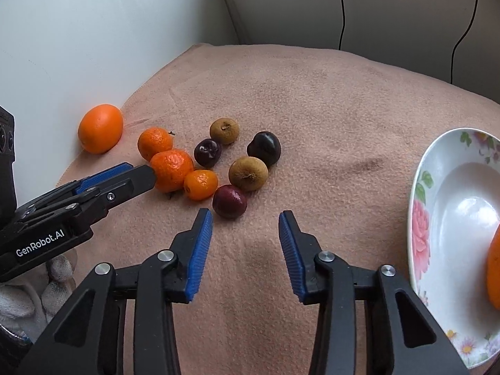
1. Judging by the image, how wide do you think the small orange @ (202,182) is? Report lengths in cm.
2.7 cm
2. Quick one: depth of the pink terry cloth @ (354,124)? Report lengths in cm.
17.3 cm
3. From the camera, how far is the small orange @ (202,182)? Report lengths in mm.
162 mm
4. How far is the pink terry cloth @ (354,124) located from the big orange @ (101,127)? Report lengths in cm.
29.5 cm
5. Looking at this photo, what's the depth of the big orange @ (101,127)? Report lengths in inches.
9.3 in
